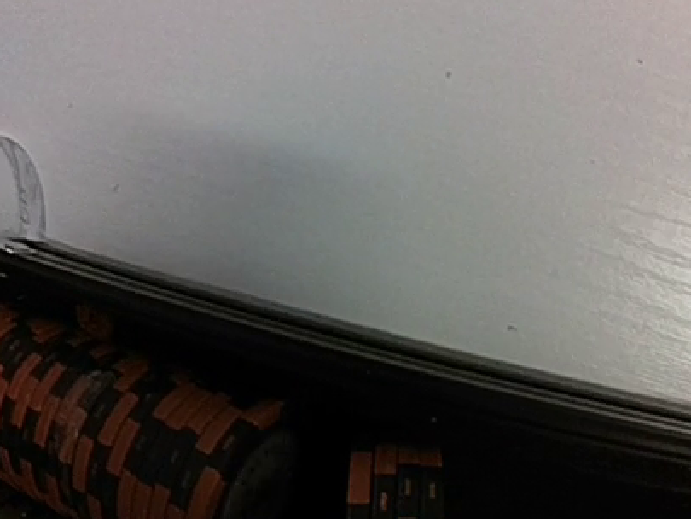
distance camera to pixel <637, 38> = 11.2 centimeters
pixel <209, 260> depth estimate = 14.1 centimeters
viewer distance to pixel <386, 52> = 12.8 centimeters
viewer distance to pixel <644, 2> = 11.1 centimeters
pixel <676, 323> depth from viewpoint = 10.9 centimeters
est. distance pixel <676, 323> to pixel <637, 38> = 6.4 centimeters
